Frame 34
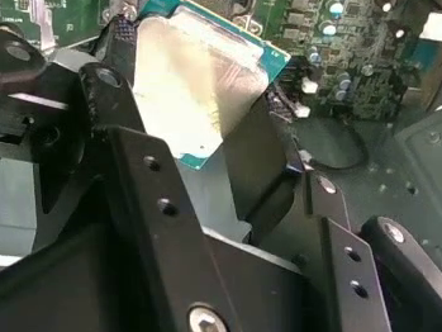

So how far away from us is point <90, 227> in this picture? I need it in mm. 77 millimeters from the camera.
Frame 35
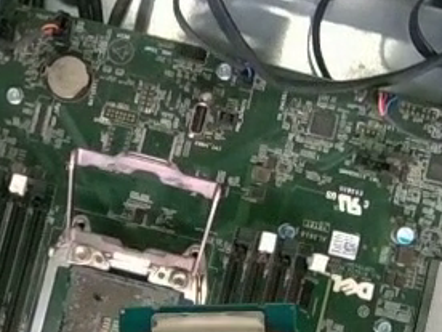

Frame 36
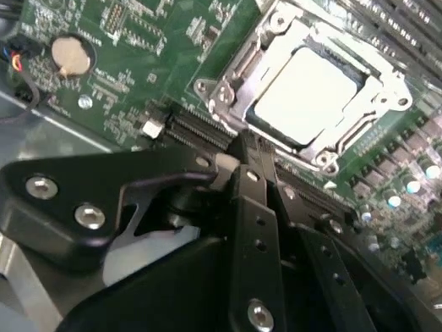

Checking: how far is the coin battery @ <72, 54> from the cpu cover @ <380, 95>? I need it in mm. They're about 161 millimeters apart.
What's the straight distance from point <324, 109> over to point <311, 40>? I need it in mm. Close to 36 millimeters.
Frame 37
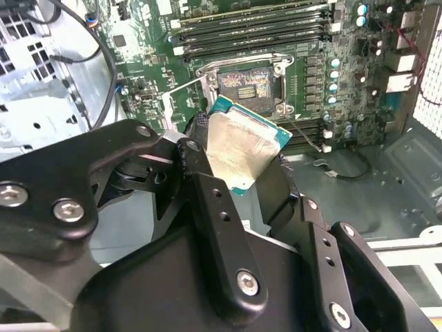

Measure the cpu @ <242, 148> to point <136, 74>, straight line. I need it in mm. approx 198 millimeters
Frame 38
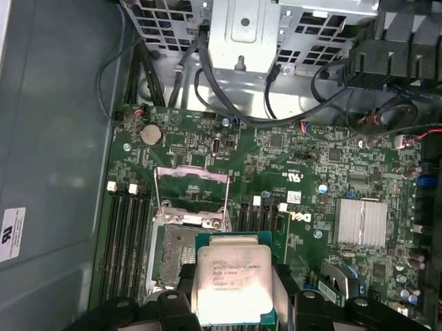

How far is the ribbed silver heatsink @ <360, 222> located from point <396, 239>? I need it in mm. Around 43 millimeters.
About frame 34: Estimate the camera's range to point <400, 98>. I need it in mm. That's 340 millimeters.
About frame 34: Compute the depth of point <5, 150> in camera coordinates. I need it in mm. I'd estimate 98 millimeters.
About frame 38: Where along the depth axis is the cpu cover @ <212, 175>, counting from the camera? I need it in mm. The camera is 264 millimeters from the cpu cover @ <212, 175>.
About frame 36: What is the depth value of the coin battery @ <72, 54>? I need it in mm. The coin battery @ <72, 54> sits about 174 millimeters away.
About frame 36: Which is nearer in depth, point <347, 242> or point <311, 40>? Point <347, 242> is closest.
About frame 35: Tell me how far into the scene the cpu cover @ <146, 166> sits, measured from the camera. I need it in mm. Estimated at 295 millimeters.
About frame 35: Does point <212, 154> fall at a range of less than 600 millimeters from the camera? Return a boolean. True
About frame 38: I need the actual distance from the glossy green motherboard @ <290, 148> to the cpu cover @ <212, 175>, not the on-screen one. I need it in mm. approx 81 millimeters
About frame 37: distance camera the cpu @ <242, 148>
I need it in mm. 148 millimeters or so.
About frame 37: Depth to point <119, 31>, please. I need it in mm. Depth: 269 millimeters.
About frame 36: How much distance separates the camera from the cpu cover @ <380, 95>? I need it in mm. Around 173 millimeters.
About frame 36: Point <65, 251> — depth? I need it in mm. Depth: 66 millimeters.
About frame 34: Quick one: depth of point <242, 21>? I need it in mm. About 310 millimeters.
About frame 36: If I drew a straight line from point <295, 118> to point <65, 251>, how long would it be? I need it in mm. They're about 143 millimeters apart.
